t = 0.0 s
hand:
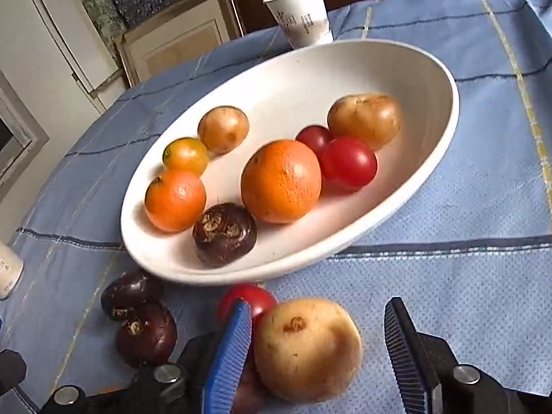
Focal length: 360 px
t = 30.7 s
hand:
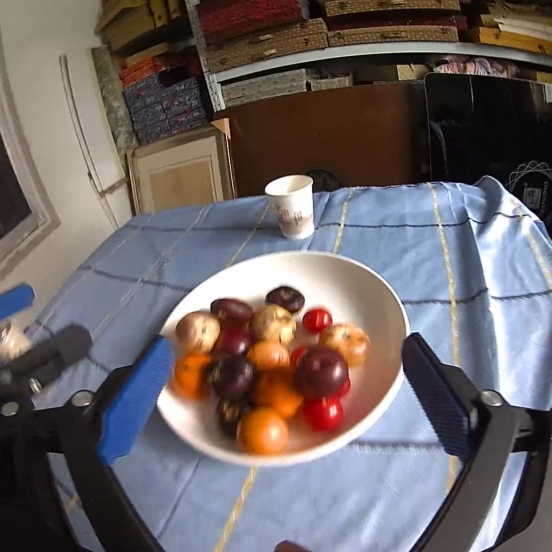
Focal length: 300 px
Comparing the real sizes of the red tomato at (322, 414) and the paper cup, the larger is the paper cup.
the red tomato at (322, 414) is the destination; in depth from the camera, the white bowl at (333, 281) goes closer
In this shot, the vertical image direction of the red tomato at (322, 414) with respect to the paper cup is down.
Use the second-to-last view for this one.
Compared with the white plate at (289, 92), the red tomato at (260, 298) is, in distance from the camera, closer.
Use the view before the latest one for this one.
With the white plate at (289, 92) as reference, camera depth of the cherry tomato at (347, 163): closer.
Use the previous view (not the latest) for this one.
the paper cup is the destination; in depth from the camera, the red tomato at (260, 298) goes farther
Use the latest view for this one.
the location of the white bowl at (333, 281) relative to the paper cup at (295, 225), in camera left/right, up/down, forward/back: 4 centimetres to the right, 8 centimetres down and 11 centimetres back
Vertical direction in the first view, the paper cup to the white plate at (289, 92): down.
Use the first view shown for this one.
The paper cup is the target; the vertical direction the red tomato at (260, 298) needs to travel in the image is up.
